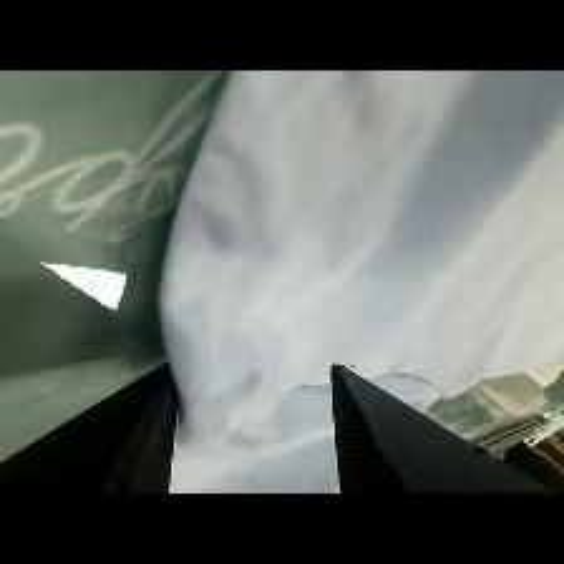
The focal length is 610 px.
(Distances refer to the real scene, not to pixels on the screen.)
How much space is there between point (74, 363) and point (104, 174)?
47mm

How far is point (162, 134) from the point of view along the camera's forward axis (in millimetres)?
119

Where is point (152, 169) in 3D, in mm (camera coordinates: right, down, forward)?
(-22, -25, 122)

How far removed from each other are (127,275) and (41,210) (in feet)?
0.09

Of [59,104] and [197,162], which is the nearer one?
[59,104]

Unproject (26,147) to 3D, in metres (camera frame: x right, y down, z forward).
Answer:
(-0.041, -0.025, 0.104)

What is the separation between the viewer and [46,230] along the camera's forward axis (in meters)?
0.12

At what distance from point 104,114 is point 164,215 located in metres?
0.03

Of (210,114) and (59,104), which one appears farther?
(210,114)

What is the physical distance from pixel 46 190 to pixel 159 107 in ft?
0.09

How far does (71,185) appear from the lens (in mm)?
113

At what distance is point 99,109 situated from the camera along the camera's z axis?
0.354 feet

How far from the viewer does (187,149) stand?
4.91 inches

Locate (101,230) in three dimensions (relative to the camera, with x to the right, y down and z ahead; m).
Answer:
(-0.033, -0.012, 0.123)

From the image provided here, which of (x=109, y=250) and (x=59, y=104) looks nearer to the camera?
(x=59, y=104)

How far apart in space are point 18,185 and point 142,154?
0.02 m

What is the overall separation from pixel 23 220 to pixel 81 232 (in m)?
0.01

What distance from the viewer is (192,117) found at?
12.1 cm

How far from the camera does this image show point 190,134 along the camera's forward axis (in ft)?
0.40

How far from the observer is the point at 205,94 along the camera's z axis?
120 mm

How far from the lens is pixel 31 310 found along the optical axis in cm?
12.3
